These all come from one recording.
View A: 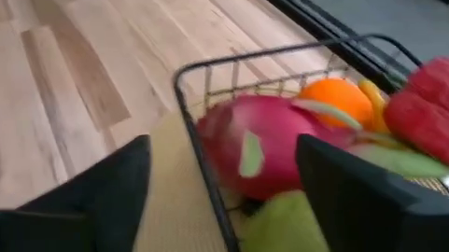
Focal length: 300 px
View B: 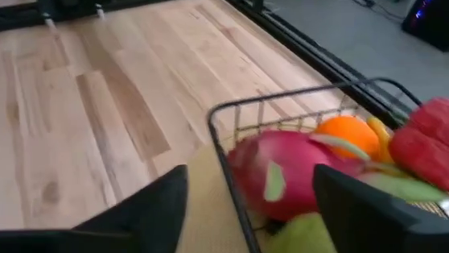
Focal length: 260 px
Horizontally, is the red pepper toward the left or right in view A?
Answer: right
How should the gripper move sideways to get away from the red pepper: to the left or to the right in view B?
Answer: left
